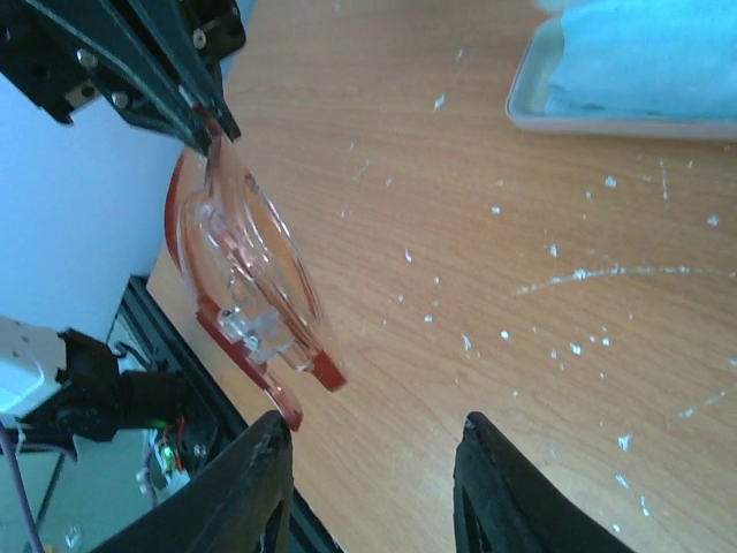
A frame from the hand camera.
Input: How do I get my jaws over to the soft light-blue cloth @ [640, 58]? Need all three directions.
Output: right by 140 mm, up by 65 mm and forward by 194 mm
